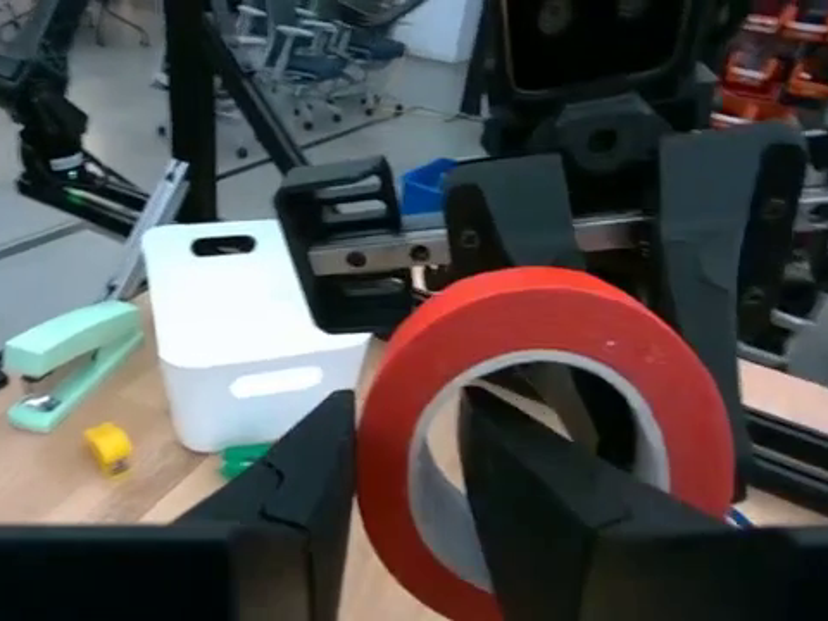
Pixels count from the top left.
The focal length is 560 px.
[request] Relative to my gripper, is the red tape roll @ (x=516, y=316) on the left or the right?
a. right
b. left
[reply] a
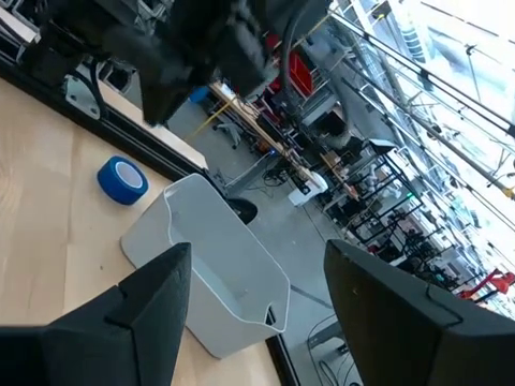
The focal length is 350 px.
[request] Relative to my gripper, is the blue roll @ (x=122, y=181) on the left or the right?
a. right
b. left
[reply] b
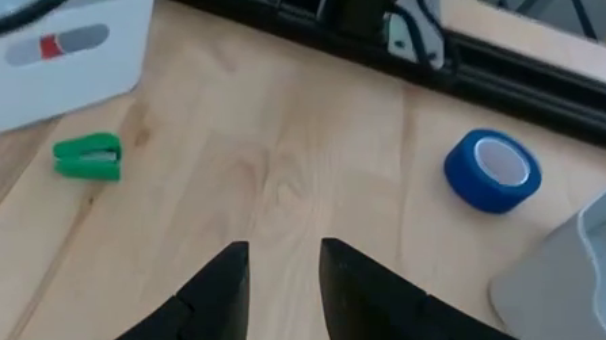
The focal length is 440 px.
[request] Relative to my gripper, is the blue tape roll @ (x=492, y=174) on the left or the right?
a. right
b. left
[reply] a
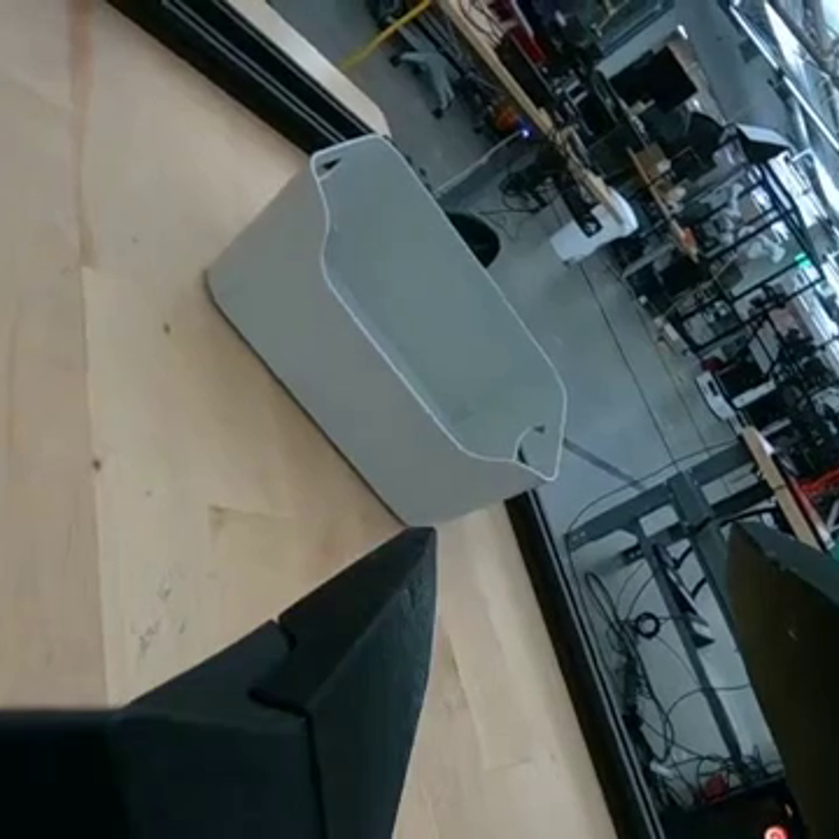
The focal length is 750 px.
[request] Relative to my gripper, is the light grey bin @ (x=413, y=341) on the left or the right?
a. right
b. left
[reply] b
